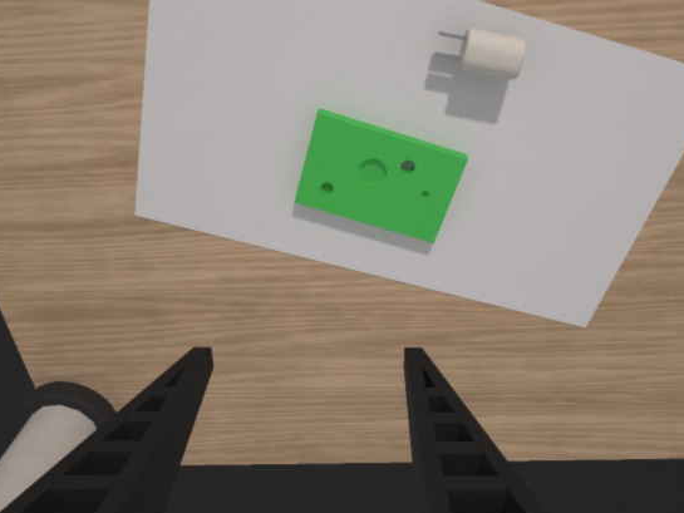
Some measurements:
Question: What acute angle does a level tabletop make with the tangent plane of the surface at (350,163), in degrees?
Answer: 0

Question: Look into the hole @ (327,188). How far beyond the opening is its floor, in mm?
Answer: 4

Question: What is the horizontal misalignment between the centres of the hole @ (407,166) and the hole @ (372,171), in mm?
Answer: 26

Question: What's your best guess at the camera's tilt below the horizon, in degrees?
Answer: 61

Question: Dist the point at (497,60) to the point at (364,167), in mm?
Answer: 119

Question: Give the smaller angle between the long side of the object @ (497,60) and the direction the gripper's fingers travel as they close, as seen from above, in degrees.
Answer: 9

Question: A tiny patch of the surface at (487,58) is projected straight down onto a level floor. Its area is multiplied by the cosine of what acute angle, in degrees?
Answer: 2

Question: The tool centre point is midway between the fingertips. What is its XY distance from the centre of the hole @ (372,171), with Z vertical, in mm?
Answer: 94

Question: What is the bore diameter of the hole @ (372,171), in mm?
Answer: 20

